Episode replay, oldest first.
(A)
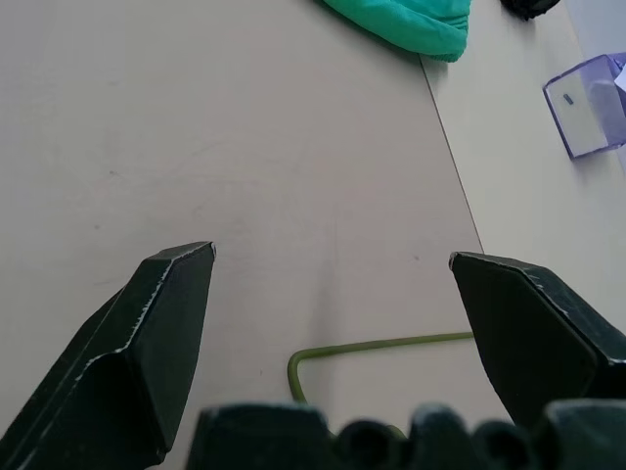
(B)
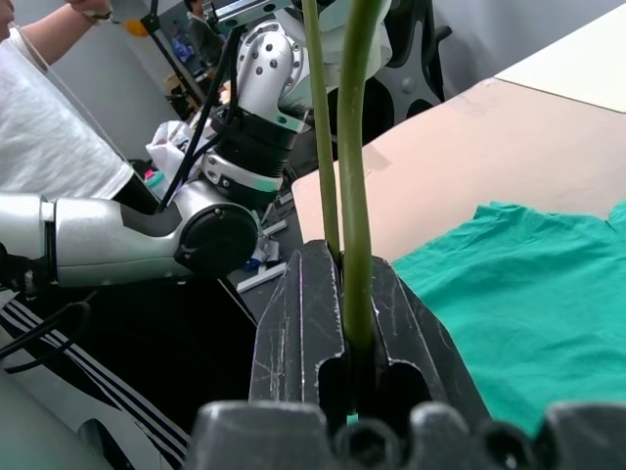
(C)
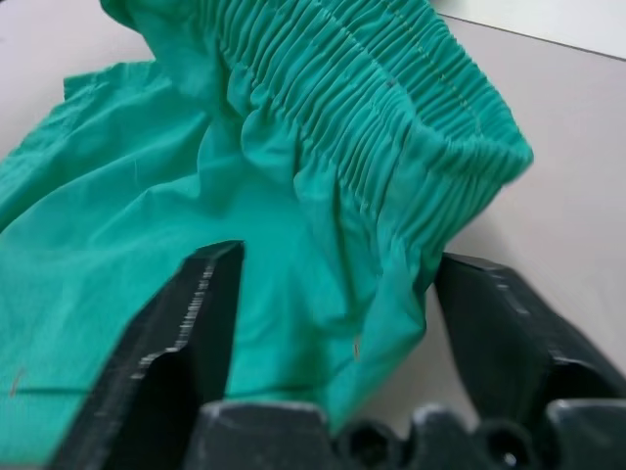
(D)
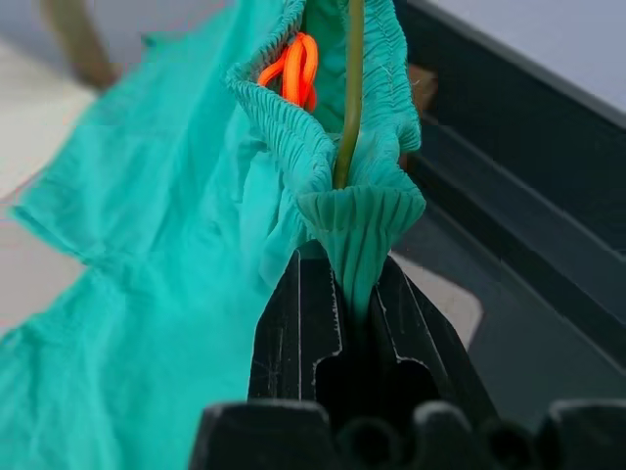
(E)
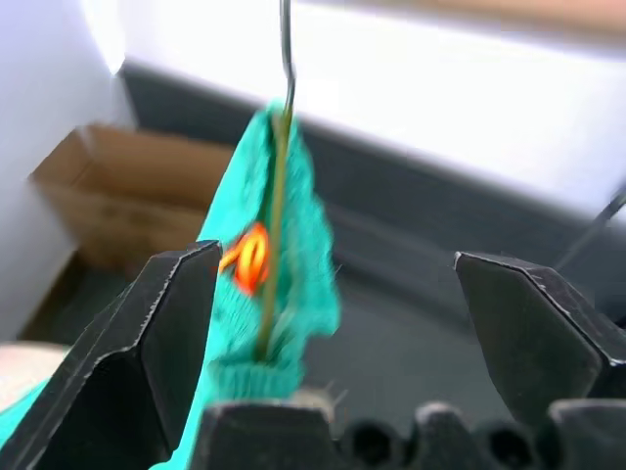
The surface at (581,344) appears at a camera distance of 6 cm.
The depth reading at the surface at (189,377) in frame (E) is 8 cm.
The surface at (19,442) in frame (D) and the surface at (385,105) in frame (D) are 29 cm apart.
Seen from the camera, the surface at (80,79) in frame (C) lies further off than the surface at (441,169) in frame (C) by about 19 cm.
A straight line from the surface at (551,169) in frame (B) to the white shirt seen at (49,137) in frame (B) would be 76 cm long.
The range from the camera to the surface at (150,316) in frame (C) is 6 cm.
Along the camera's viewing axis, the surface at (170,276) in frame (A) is 7 cm out.
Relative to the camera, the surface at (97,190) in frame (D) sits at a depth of 31 cm.
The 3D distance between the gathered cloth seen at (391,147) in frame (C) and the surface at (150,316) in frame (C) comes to 6 cm.
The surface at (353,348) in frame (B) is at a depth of 6 cm.
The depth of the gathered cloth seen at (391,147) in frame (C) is 9 cm.
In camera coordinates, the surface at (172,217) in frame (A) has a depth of 15 cm.
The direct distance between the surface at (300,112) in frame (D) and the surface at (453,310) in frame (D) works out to 24 cm.
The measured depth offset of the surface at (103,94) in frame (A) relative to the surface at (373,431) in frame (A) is 9 cm.
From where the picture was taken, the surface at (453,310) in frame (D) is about 30 cm away.
